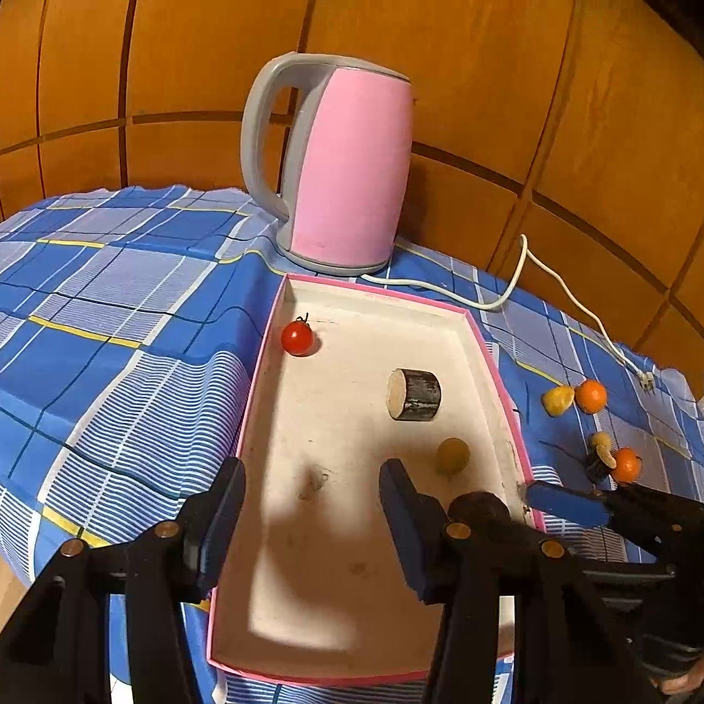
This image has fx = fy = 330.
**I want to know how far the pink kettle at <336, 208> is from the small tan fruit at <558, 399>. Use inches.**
Approx. 11.5 in.

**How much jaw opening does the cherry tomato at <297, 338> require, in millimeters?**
Approx. 25 mm.

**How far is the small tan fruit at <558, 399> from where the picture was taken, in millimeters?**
Approx. 259 mm.

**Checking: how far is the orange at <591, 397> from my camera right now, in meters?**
Approx. 0.275 m.

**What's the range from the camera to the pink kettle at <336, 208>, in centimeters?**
Approx. 30.6 cm.

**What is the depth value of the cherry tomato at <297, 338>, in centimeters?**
Approx. 25.0 cm.

